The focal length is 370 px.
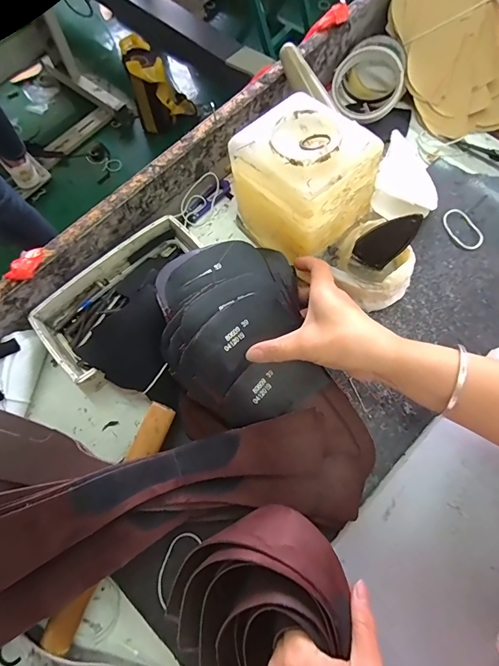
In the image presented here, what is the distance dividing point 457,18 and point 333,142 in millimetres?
310

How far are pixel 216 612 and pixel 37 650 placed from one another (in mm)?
163

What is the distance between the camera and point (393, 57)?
47.2cm

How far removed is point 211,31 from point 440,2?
1.049 meters

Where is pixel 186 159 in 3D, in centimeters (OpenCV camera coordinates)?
(-6.9, -19.2, 40.6)

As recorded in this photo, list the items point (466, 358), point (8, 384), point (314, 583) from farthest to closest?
point (8, 384), point (466, 358), point (314, 583)

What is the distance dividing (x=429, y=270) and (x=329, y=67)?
1.010 ft

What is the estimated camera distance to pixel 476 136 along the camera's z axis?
0.490m

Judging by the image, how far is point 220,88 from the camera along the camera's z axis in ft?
4.277

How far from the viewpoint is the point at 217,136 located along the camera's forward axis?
417mm

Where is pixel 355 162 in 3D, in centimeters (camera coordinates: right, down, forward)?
(9.3, -15.0, 32.4)

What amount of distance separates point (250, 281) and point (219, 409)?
120 millimetres

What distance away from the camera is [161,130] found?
4.503 feet

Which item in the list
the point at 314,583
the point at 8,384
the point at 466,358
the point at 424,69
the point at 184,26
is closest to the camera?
the point at 314,583

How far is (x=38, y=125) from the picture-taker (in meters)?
1.412

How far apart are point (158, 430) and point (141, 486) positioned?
0.050 meters

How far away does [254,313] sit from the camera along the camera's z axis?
0.327 m

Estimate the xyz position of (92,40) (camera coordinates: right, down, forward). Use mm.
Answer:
(-632, -1176, 1477)

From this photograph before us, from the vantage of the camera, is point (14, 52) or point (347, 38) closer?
point (347, 38)

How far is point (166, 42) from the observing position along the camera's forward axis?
1.388m

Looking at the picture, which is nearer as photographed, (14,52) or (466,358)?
(466,358)

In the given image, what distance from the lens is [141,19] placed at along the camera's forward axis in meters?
1.336

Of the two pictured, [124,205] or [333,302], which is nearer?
[333,302]
